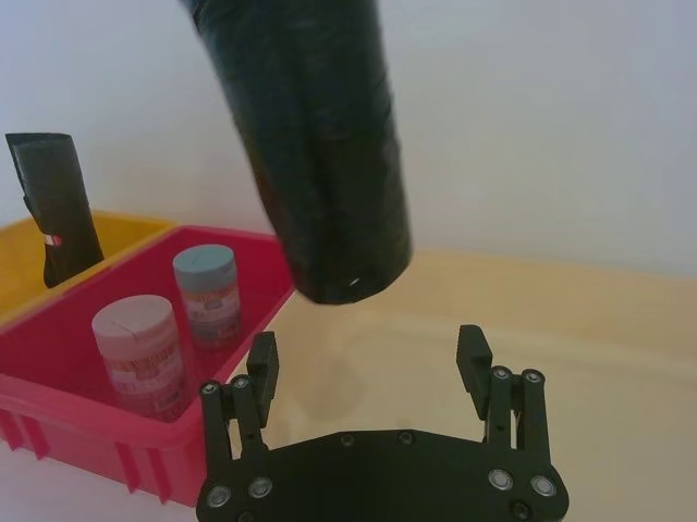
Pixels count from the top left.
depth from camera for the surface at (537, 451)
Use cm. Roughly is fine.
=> 12 centimetres
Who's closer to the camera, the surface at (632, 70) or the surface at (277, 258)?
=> the surface at (632, 70)
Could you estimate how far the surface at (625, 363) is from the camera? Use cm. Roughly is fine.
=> 35 centimetres
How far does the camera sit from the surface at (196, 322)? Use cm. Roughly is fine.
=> 36 centimetres
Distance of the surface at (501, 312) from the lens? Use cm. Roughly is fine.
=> 38 centimetres
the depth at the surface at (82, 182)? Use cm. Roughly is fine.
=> 40 centimetres
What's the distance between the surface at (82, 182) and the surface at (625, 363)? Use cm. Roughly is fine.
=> 51 centimetres
